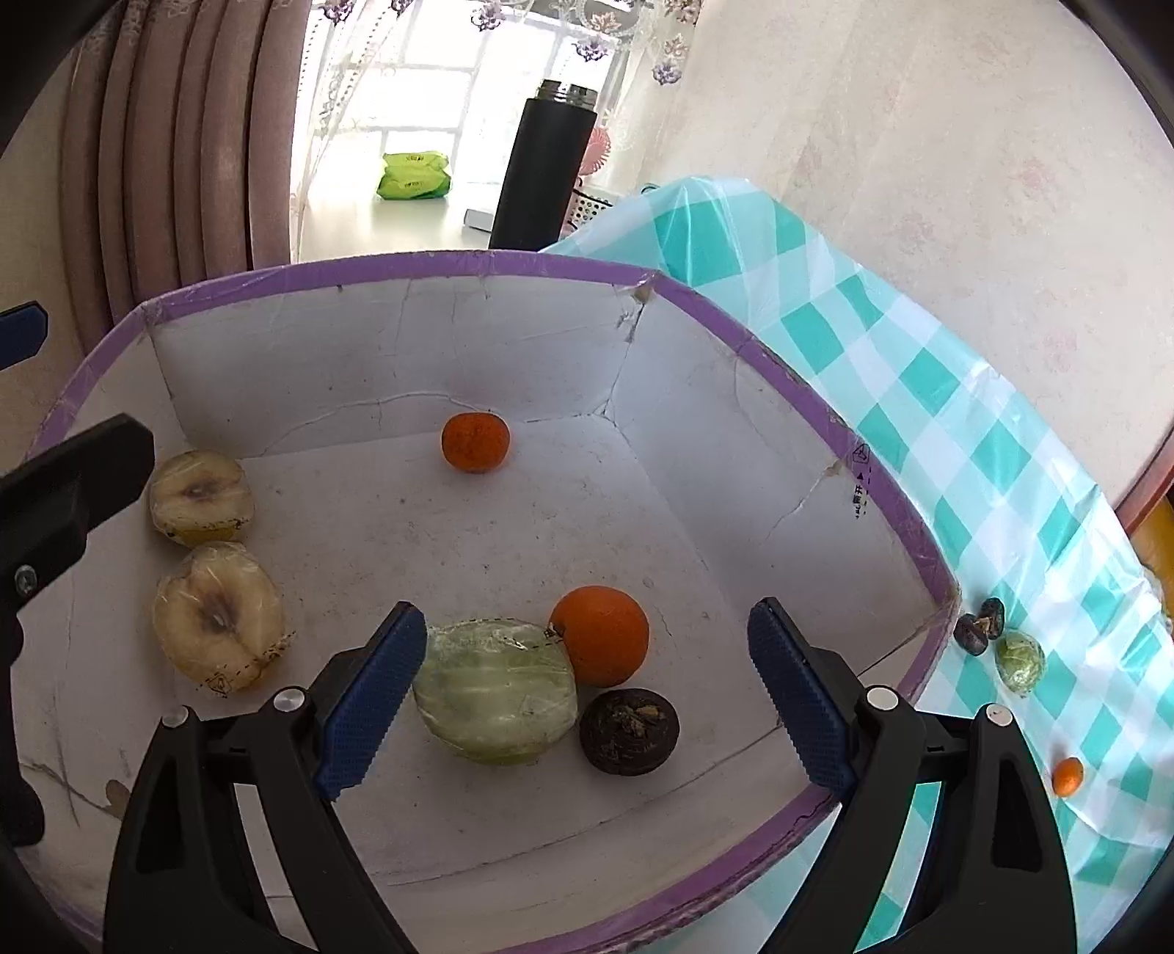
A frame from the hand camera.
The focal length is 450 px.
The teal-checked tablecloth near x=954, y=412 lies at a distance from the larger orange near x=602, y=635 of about seventeen inches.
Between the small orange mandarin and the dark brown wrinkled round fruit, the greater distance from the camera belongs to the small orange mandarin.
